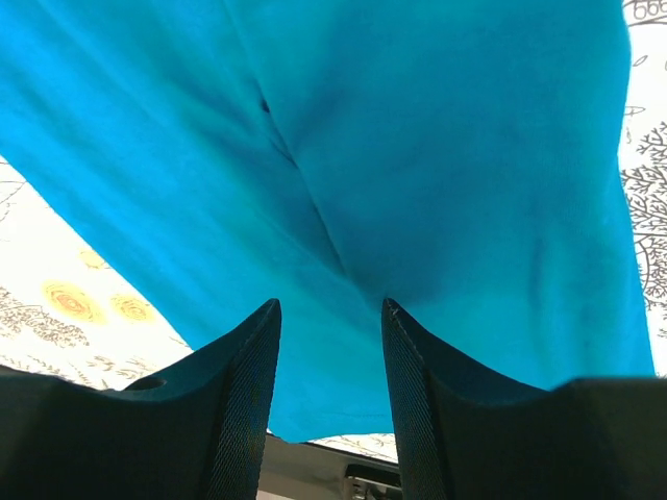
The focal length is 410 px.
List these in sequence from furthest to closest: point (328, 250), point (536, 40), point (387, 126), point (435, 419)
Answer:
point (328, 250), point (387, 126), point (536, 40), point (435, 419)

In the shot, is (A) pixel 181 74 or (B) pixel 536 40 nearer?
(B) pixel 536 40

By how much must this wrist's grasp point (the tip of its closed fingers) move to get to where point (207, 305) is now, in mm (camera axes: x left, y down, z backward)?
(58, 5, -45)

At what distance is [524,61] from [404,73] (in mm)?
27

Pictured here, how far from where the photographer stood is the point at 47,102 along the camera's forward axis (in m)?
0.136

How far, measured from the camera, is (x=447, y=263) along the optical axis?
0.449 feet

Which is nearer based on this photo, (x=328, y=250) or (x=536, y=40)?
(x=536, y=40)

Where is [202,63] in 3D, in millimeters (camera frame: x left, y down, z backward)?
(37, -54, -115)

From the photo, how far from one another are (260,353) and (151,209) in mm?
91

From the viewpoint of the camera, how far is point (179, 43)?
0.112 meters

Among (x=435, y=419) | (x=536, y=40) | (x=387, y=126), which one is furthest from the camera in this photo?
(x=387, y=126)

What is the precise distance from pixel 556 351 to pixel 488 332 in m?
0.026

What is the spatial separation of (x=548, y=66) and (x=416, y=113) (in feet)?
0.103

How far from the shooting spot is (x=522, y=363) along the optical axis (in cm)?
16.5

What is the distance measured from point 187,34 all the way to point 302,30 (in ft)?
0.113

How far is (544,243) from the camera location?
0.124 metres

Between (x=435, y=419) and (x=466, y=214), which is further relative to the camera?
(x=466, y=214)

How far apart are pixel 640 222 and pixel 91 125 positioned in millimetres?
179

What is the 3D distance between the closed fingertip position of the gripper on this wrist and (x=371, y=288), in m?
0.017

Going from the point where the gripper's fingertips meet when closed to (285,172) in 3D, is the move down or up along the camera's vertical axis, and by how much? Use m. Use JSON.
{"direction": "up", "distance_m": 0.046}

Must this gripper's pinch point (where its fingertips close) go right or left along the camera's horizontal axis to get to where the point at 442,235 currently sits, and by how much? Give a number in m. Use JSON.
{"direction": "right", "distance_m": 0.036}

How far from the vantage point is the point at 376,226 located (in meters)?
0.133

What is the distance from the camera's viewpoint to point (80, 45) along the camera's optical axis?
0.392 ft

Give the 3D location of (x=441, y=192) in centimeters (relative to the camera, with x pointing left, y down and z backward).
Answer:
(-3.2, -1.8, -12.0)

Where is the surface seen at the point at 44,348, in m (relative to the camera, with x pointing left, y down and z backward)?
(0.205, 0.066, -0.286)

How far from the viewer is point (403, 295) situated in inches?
5.97

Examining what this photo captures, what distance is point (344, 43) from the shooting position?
0.100m
